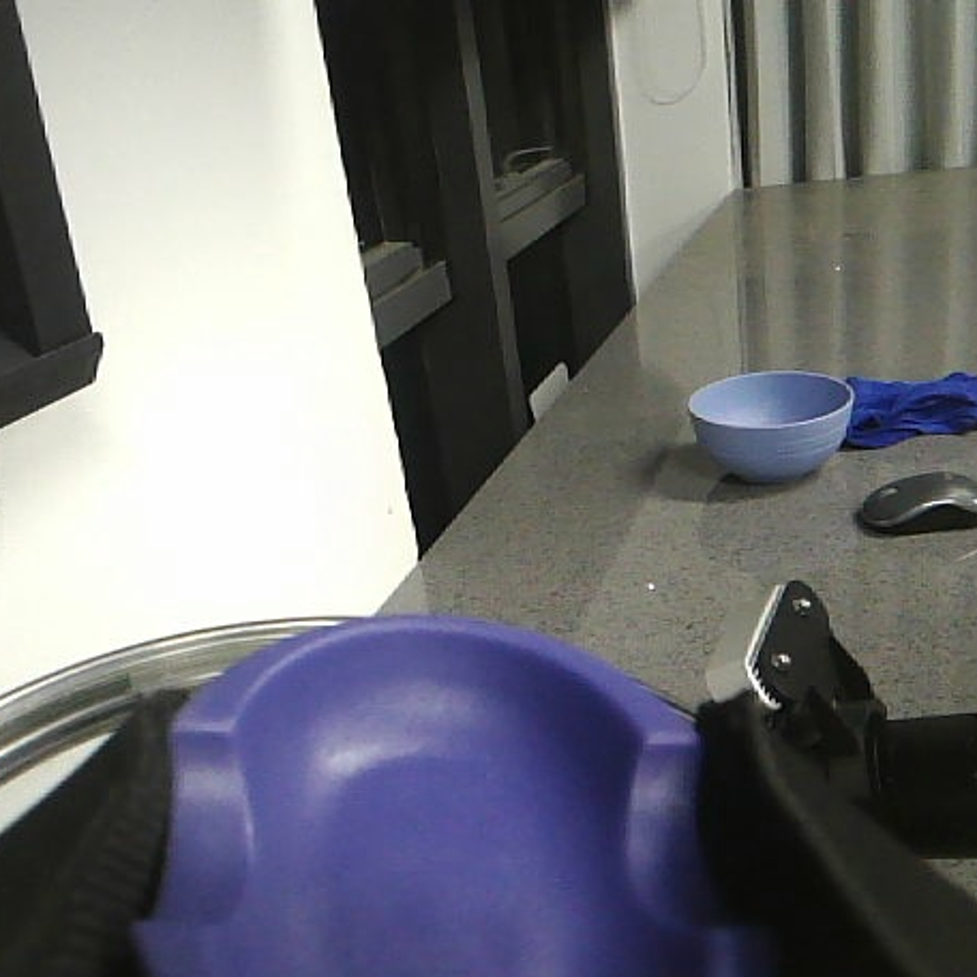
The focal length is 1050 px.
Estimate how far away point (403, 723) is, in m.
0.110
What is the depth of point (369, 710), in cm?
11.0
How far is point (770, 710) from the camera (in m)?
0.445
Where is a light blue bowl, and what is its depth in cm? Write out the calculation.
Location: (748, 433)
Opposite edges: (695, 426), (847, 426)
Span in pixels = 847 - 695 = 152 px
Physical span ≈ 12.8 cm
Depth = focal length · physical span / span in pixels = 1050 · 12.8 / 152 = 88.4 cm
